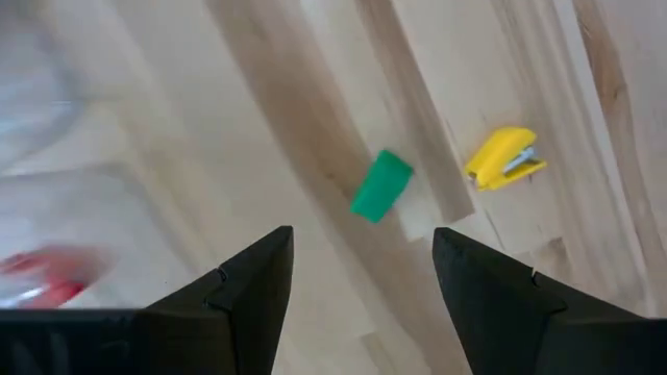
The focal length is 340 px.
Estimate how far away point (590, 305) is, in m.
0.061
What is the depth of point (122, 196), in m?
0.197
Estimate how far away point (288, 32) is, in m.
0.180
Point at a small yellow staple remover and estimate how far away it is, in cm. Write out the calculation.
Pixel: (503, 161)
Edge pixels: (466, 173), (532, 143)
Size in pixels = √((532 − 466)² + (173 − 143)²) = 72 px
True size ≈ 3.7 cm
Depth = focal length × true size / size in pixels = 340 × 3.7 / 72 = 17.5 cm
